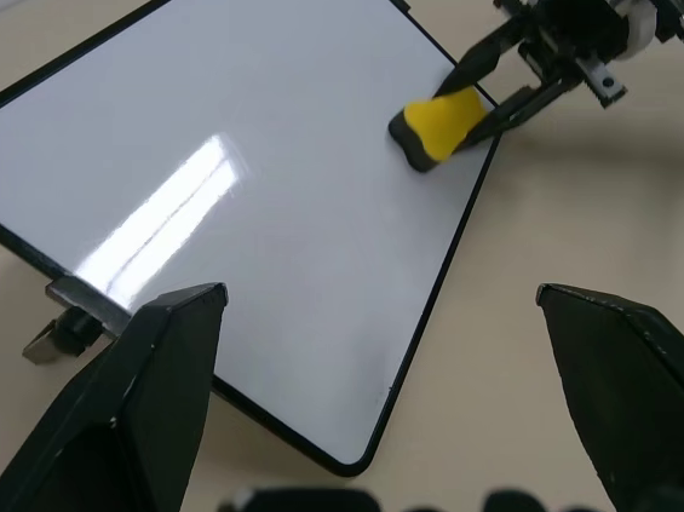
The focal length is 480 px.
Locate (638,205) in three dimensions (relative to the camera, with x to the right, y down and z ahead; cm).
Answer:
(18.4, -3.2, 29.2)

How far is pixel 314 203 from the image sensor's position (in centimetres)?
23.0

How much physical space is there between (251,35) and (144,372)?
0.739ft

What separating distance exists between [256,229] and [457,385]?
118 millimetres

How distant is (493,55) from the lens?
280 mm

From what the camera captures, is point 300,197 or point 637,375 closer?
point 637,375

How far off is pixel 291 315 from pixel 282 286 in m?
0.01

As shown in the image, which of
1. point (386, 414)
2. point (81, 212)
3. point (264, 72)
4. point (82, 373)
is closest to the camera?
point (82, 373)

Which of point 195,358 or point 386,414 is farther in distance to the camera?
point 386,414

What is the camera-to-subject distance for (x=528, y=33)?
278mm

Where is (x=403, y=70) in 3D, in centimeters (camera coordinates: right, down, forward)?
(3.9, -11.7, 30.1)

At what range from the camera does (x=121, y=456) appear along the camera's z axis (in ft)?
0.20

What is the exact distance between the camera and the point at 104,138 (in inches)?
7.42

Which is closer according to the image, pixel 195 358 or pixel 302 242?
pixel 195 358

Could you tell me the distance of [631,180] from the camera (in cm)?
30.5

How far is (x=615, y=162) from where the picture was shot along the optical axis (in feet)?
1.04

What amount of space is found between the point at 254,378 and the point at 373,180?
0.12 meters

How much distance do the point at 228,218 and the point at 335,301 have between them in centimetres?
6.1

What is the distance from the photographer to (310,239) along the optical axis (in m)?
0.22

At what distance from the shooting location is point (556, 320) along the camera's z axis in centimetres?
9.8

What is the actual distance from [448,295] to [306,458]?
0.11 metres

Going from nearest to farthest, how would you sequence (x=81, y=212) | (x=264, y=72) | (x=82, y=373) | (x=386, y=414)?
1. (x=82, y=373)
2. (x=81, y=212)
3. (x=386, y=414)
4. (x=264, y=72)

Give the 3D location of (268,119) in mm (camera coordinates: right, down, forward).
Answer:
(-36, -67, 233)
